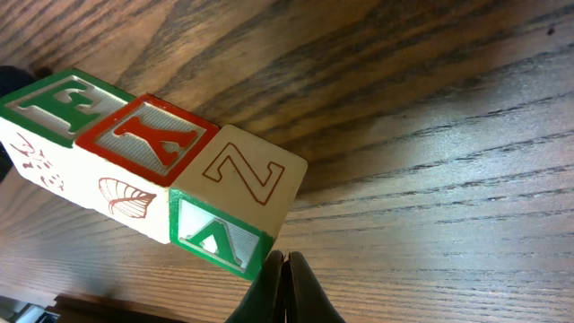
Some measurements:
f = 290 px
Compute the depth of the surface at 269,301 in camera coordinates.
6.2 cm
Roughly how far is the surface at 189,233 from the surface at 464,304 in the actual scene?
10.7 cm
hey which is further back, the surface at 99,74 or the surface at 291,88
the surface at 99,74
